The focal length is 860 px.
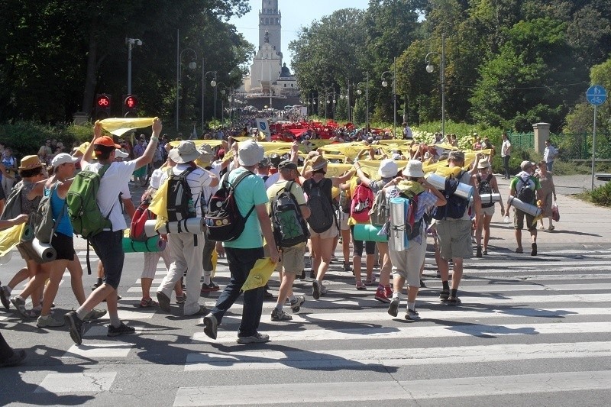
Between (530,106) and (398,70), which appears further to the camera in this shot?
(398,70)

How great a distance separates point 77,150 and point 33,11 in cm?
3659

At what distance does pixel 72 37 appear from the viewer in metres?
46.8

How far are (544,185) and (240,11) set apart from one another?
49574 millimetres

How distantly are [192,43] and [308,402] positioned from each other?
5431 centimetres

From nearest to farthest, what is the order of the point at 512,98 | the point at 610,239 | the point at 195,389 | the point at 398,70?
the point at 195,389 < the point at 610,239 < the point at 512,98 < the point at 398,70

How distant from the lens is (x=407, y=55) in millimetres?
75125

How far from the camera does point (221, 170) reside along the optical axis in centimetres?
1248

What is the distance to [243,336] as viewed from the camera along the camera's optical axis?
803 centimetres

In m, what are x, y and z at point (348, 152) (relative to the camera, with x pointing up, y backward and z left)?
(1.07, -17.91, -0.90)

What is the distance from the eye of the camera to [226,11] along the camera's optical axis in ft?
206

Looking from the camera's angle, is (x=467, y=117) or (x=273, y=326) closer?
(x=273, y=326)

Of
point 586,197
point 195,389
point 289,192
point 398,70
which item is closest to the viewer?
point 195,389

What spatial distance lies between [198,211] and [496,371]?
366 centimetres

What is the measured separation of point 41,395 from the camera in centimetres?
640

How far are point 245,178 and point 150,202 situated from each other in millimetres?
2413

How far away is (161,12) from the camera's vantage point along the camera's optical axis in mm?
44906

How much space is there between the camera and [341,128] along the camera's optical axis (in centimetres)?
5269

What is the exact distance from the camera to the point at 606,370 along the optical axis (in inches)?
279

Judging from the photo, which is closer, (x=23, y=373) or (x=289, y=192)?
(x=23, y=373)

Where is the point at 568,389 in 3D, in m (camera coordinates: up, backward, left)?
(-1.42, -6.53, -2.00)

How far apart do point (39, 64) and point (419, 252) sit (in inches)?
1610

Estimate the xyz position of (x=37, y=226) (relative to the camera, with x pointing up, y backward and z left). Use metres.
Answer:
(-0.23, -8.70, 2.72)
